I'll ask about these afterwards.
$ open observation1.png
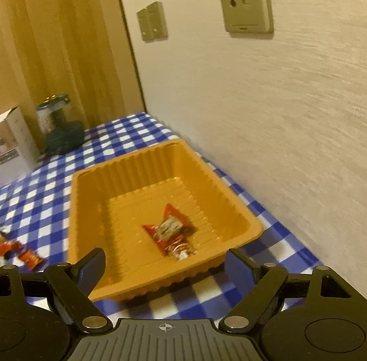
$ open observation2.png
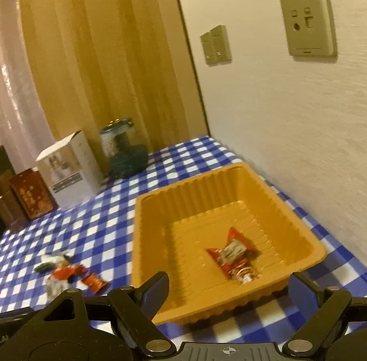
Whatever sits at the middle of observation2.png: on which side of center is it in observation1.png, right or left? Left.
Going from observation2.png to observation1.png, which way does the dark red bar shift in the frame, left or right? Left.
